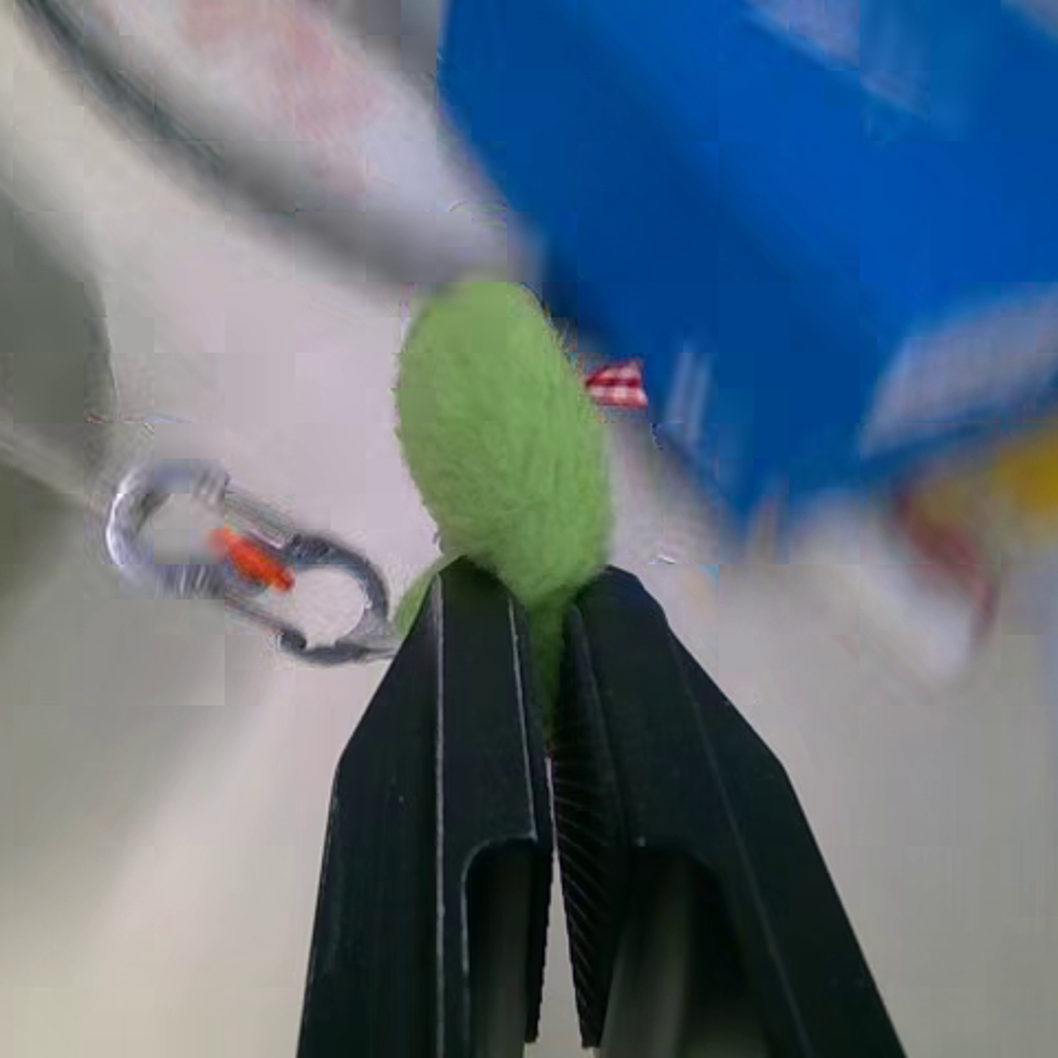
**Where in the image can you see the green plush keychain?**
(503,441)

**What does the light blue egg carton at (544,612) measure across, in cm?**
no light blue egg carton visible

